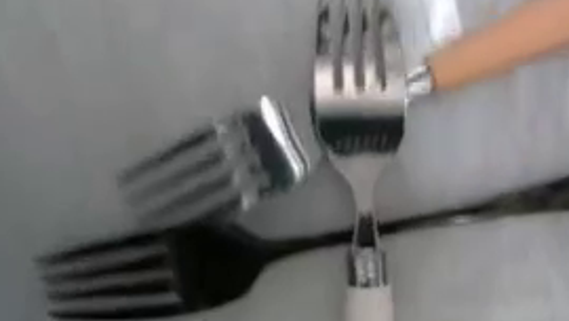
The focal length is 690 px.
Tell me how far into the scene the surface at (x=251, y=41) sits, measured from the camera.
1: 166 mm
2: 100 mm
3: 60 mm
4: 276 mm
1
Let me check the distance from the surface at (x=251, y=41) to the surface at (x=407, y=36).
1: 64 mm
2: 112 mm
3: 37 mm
3
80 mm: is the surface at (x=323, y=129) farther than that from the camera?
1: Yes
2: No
1
